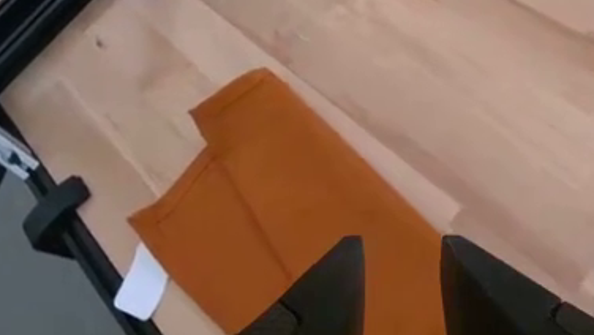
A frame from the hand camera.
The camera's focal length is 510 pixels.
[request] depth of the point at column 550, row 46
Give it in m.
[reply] Its depth is about 0.320 metres.
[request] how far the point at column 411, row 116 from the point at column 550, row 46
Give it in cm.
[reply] Roughly 10.3 centimetres.
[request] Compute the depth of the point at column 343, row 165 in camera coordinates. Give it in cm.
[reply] Estimated at 34.2 centimetres.
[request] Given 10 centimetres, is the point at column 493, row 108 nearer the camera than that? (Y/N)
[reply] N
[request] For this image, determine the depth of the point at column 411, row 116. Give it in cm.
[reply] It's about 34.5 centimetres away.
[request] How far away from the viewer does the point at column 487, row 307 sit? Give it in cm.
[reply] I'd estimate 7.4 centimetres.
